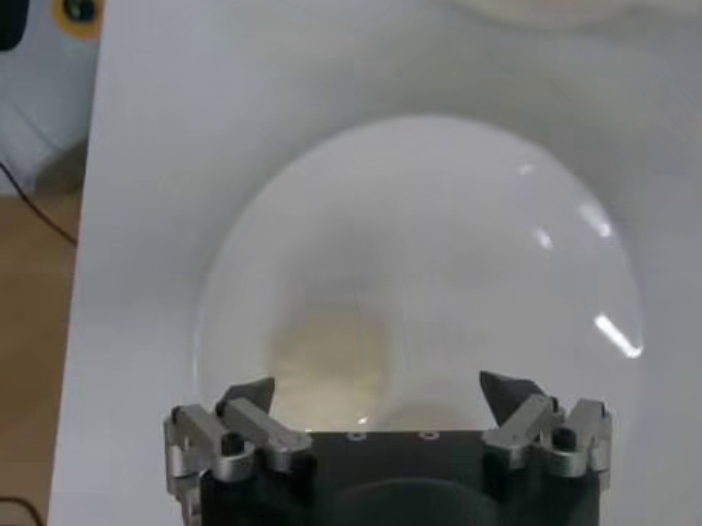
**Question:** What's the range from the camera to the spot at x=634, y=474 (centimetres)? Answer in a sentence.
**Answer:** As far as I can tell, the spot at x=634, y=474 is 38.4 centimeters from the camera.

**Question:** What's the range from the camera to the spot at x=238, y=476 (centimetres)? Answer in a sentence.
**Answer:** As far as I can tell, the spot at x=238, y=476 is 14.1 centimeters from the camera.

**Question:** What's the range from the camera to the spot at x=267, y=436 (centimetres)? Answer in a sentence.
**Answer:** As far as I can tell, the spot at x=267, y=436 is 15.5 centimeters from the camera.

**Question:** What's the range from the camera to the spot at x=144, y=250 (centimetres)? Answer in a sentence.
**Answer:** As far as I can tell, the spot at x=144, y=250 is 32.2 centimeters from the camera.

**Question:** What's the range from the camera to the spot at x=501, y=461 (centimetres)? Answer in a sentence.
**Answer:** As far as I can tell, the spot at x=501, y=461 is 14.9 centimeters from the camera.

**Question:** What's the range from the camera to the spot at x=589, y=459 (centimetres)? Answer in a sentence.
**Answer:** As far as I can tell, the spot at x=589, y=459 is 14.9 centimeters from the camera.

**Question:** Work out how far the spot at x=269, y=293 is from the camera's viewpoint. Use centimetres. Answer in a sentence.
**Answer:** The spot at x=269, y=293 has a depth from the camera of 32.6 centimeters.

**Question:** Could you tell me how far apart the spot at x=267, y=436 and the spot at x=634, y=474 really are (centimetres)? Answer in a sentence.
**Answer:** The spot at x=267, y=436 and the spot at x=634, y=474 are 35.5 centimeters apart.

